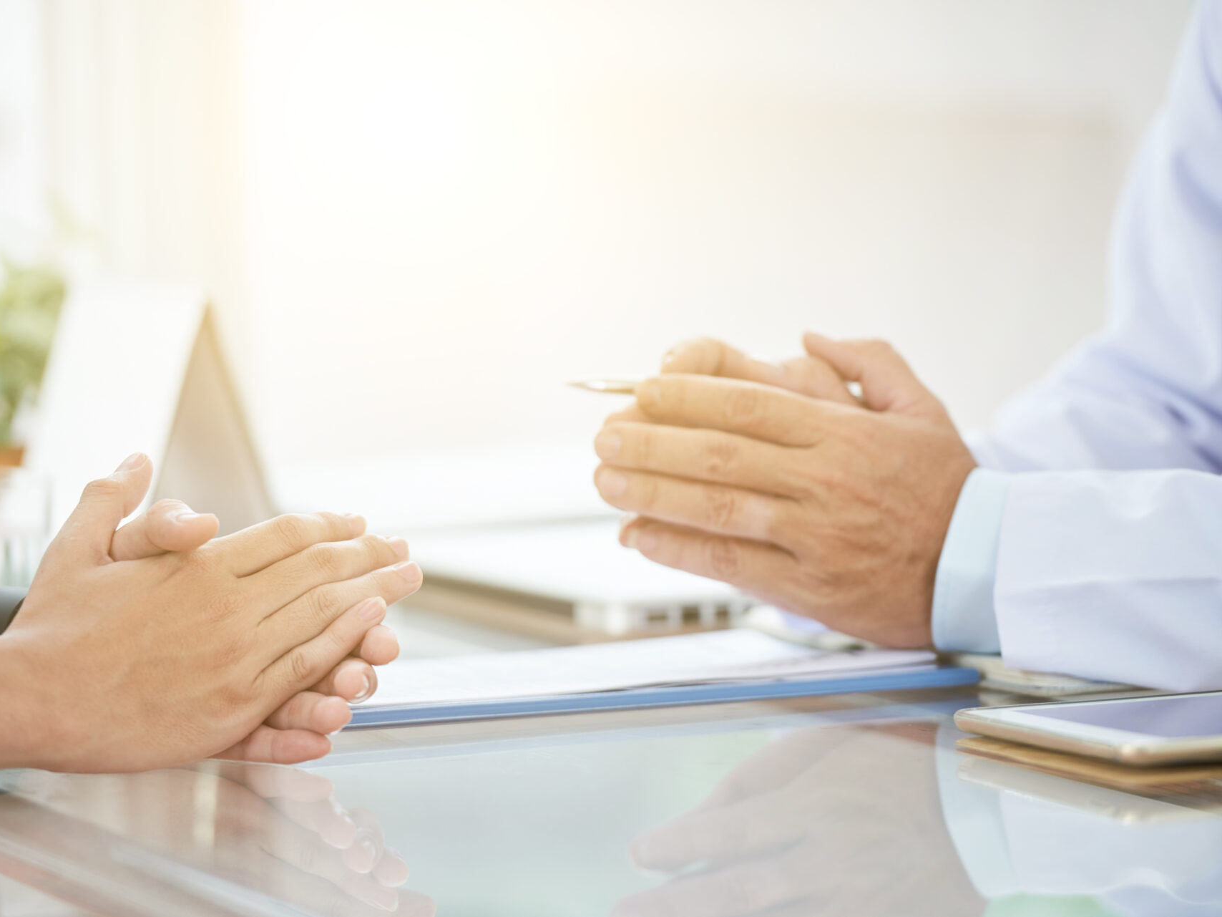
Input: Give the true size of the clipboard near 663,696 along its longest axis. Give it in inches. Round it.
Output: 11in
Input: Figure out the length of the document on clipboard near 639,678. Give it in inches. Round it.
Output: 11in
Input: What's the camera depth reading for the document on clipboard near 639,678 (inches)? Round it.
Output: 32in
Input: How far away does the clipboard near 663,696 sit from the point where this was shot (inches)? Round it.
Output: 32in
